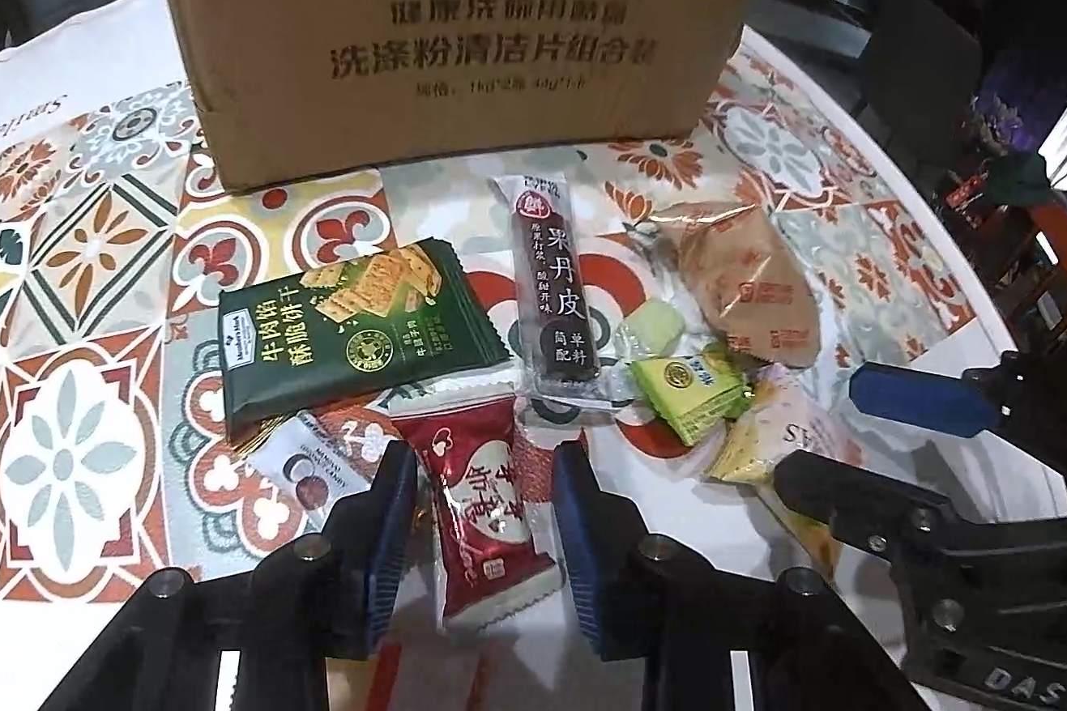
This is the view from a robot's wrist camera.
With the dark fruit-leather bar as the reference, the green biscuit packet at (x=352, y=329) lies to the left in the picture.
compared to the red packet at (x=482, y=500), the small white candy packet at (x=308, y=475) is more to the left in this shot.
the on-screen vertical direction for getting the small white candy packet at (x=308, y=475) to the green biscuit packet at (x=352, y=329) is up
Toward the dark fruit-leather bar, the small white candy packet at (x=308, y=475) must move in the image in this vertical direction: up.
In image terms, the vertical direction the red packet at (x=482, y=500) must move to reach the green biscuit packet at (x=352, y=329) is up.
